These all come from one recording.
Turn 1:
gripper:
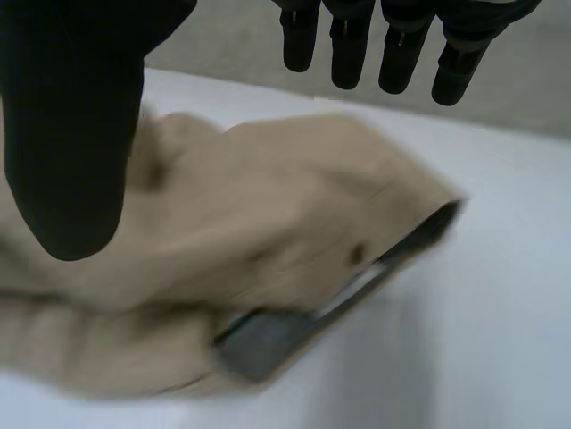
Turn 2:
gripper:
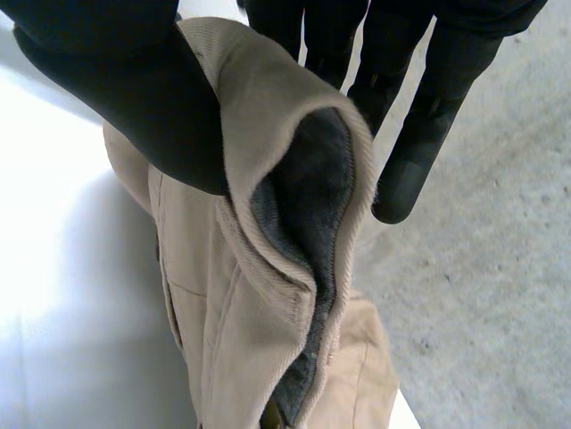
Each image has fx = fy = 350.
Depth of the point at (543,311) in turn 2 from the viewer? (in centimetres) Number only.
50.8
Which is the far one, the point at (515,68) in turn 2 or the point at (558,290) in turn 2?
point at (515,68) in turn 2
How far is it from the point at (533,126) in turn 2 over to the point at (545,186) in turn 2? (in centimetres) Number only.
10.1
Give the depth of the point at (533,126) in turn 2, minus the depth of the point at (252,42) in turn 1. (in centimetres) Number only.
-19.4
